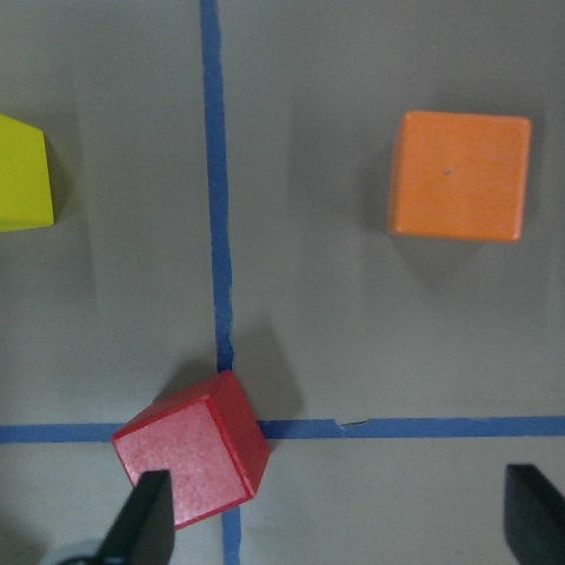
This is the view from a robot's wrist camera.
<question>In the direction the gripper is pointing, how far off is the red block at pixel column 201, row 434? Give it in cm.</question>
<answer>7.0 centimeters</answer>
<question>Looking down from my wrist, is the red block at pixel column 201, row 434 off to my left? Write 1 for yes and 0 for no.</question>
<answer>1</answer>
